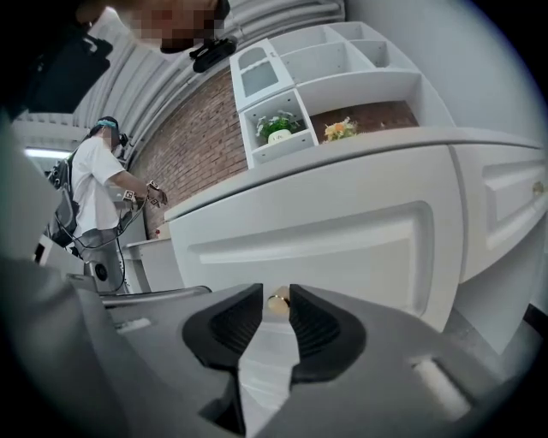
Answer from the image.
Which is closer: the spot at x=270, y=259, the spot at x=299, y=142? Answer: It looks like the spot at x=270, y=259 is nearer.
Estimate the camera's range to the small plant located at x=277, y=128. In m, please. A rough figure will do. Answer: About 0.51 m from the camera.
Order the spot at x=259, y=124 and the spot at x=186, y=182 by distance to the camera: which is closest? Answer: The spot at x=259, y=124 is closer to the camera.
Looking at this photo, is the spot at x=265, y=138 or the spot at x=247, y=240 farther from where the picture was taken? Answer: The spot at x=265, y=138 is further away.
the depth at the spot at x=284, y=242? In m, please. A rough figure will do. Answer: I'd estimate 0.12 m.
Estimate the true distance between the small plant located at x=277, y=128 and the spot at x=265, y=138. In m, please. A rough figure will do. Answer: 0.08 m
